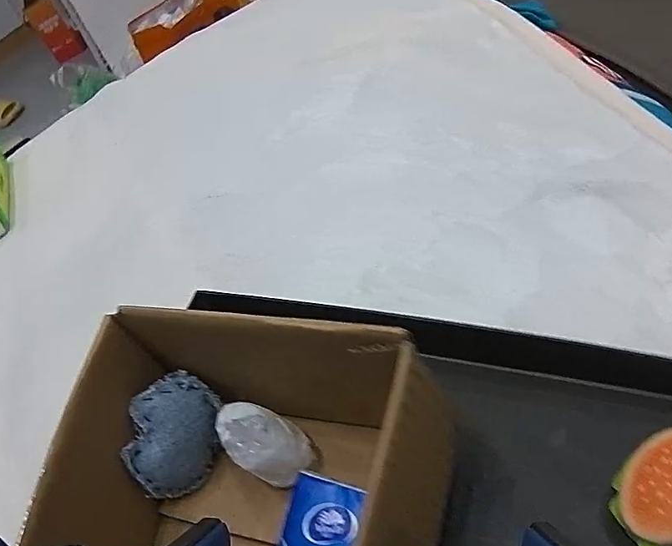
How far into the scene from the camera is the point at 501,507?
27.2cm

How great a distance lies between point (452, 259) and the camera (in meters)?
0.372

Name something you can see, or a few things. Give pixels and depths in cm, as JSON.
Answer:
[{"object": "denim pouch", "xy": [169, 444], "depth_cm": 29.2}, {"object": "open cardboard box", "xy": [416, 432], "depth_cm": 22.5}]

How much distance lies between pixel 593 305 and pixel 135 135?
468mm

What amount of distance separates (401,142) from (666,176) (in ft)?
0.631

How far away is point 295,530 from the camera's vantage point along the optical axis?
26.2 centimetres

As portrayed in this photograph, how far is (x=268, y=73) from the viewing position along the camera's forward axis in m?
0.583

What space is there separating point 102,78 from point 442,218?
1.358 m

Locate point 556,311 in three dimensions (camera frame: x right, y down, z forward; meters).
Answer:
(0.121, 0.019, 0.327)

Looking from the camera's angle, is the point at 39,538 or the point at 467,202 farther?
the point at 467,202

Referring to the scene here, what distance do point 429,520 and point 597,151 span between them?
27.3 centimetres

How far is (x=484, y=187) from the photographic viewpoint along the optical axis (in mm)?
400

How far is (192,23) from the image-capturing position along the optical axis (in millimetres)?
1298

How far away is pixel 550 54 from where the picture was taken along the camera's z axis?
1.520 feet

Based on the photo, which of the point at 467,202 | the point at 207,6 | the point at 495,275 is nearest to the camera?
the point at 495,275

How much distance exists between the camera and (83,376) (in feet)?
0.881

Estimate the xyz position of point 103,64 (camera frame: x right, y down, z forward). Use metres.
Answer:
(-0.620, -0.578, 1.532)

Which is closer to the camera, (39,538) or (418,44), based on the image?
(39,538)
